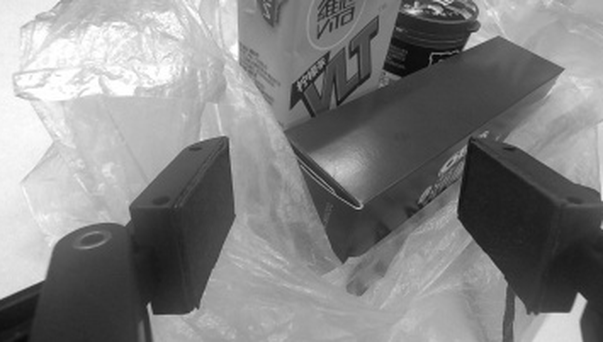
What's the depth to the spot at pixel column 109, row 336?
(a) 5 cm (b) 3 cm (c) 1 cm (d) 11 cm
(a) 5 cm

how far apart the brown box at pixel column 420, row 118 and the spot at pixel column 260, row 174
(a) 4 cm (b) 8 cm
(b) 8 cm

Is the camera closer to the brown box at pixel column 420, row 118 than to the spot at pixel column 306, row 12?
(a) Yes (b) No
(b) No

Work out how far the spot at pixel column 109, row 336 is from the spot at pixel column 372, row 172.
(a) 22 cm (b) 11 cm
(b) 11 cm

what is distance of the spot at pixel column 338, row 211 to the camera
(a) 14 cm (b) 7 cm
(a) 14 cm

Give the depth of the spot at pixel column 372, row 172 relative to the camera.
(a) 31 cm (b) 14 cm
(b) 14 cm

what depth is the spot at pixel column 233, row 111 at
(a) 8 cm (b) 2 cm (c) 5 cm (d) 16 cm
(d) 16 cm

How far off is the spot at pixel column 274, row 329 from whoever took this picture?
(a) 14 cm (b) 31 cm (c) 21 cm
(a) 14 cm

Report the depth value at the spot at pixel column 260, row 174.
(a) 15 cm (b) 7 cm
(a) 15 cm

